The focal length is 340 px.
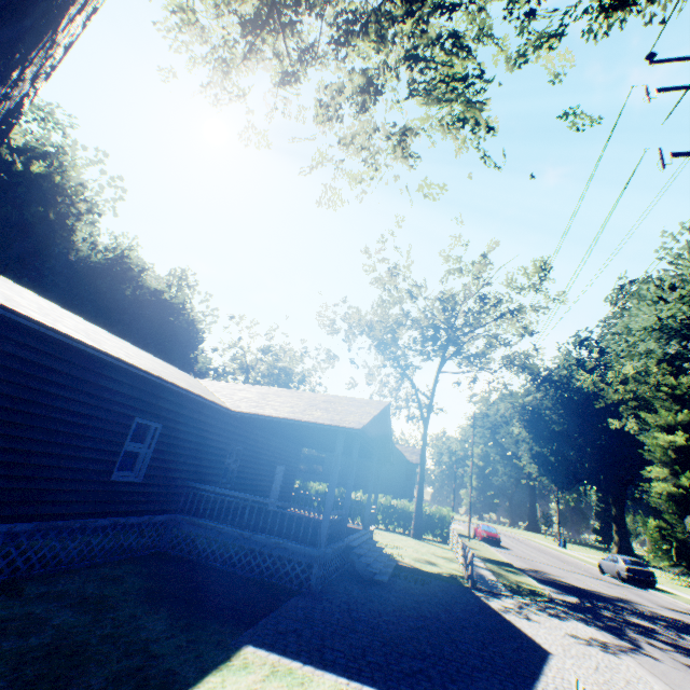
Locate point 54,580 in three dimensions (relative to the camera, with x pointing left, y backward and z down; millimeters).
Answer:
(6053, -7188, 4908)

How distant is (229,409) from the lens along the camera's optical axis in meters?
11.1

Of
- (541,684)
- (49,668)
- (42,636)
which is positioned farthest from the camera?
(541,684)

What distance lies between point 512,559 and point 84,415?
29.1m

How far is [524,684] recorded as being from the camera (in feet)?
21.7

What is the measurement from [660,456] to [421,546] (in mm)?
29094

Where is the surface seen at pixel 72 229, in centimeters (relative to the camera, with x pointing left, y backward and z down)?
(2902, -3678, -1236)

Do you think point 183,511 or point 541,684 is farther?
point 183,511

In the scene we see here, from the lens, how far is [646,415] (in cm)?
3516

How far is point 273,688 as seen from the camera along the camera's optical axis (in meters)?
5.03

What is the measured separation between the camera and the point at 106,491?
8562 millimetres

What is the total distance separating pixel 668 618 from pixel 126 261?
5006cm

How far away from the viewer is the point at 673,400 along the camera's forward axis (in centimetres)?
3416

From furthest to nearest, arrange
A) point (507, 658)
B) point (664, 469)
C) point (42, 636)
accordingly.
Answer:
point (664, 469) → point (507, 658) → point (42, 636)

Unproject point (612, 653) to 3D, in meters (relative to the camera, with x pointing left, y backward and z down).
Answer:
(-7.09, -9.12, 8.17)

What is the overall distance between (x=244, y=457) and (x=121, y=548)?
17.2ft

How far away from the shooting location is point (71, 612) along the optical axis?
6.04 meters

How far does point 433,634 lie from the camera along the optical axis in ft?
26.9

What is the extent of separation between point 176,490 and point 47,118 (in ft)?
139

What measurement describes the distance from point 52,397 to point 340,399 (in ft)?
33.8

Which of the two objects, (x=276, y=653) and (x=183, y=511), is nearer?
(x=276, y=653)

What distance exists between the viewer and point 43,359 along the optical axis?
6984 mm

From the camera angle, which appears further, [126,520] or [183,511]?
[183,511]
